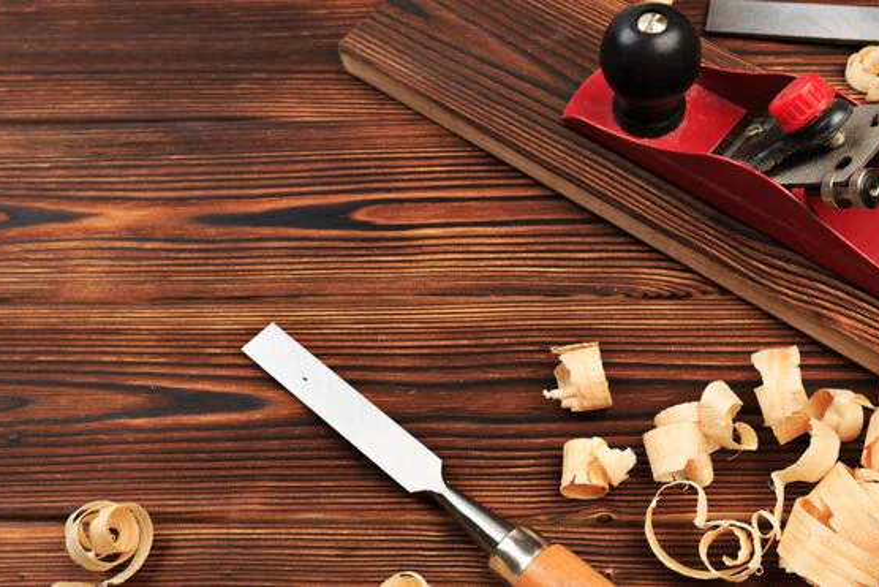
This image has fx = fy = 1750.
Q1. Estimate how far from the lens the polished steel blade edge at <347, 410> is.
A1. Close to 67.1 centimeters.

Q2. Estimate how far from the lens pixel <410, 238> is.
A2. Close to 72.7 centimeters.

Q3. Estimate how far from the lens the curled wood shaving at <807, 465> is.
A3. Close to 63.9 centimeters.

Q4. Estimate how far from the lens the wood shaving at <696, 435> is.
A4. Close to 65.6 centimeters.

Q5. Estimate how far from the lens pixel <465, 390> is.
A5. Close to 68.5 centimeters.

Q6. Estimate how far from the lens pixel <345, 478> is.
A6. Close to 67.0 centimeters.

